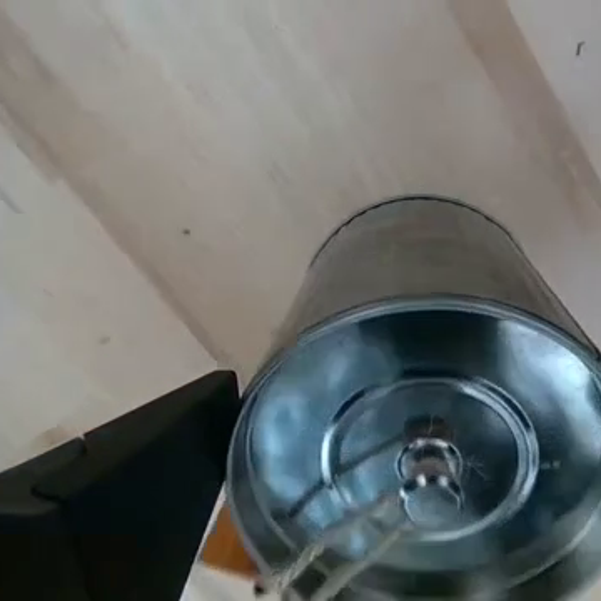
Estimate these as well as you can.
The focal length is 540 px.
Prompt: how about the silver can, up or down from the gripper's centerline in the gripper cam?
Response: Up.

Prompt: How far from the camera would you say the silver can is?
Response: Approximately 9.0 centimetres.

